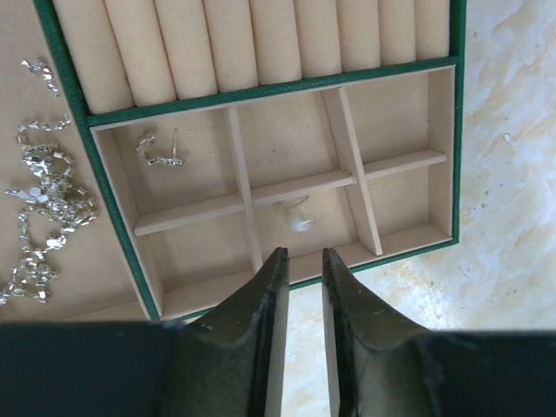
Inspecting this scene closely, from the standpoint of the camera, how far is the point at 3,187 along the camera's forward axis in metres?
0.150

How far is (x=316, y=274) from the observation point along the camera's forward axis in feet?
0.564

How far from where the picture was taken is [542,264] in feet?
0.772

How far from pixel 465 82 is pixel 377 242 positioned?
0.299ft

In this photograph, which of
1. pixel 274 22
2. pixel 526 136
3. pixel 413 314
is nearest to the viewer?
pixel 274 22

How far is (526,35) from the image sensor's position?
0.177 metres

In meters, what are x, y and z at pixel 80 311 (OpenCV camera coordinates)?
(-0.088, 0.046, 0.173)

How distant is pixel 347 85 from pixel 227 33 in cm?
4.8

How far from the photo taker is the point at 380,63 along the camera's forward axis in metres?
0.150

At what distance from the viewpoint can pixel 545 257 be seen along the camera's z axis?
0.234 metres

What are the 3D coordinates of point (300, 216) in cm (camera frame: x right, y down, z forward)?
(1.1, 0.4, 17.7)

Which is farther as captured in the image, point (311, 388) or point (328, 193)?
point (311, 388)

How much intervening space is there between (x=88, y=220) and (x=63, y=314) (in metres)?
0.047

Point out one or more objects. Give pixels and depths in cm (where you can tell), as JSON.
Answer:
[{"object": "tray", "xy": [455, 157], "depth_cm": 16.6}, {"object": "rolls", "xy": [253, 43], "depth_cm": 13.6}, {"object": "chain", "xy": [43, 208]}, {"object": "small pale stud", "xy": [301, 218], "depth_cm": 17.7}, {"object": "earring", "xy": [174, 162], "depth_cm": 15.6}]

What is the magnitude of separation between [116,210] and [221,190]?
0.043 metres

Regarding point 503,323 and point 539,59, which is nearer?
point 539,59

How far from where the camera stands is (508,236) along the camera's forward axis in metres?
0.220

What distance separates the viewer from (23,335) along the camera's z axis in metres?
0.035
